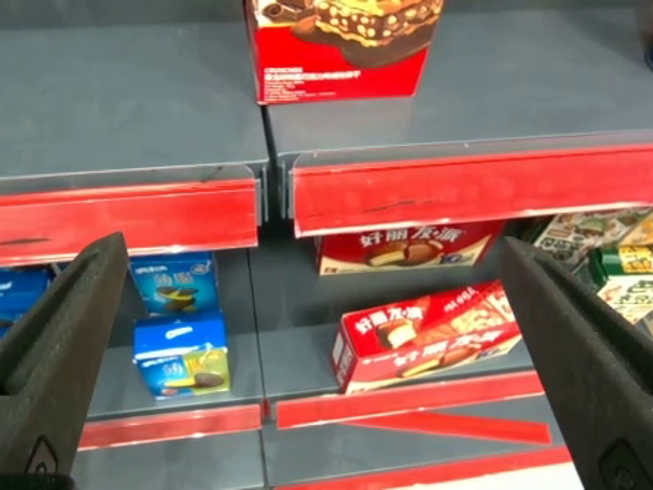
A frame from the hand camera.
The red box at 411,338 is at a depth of 57.2 centimetres.
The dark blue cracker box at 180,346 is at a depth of 53.1 centimetres.
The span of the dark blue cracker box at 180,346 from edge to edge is 10.1 centimetres.
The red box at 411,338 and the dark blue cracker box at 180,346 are 27.0 centimetres apart.
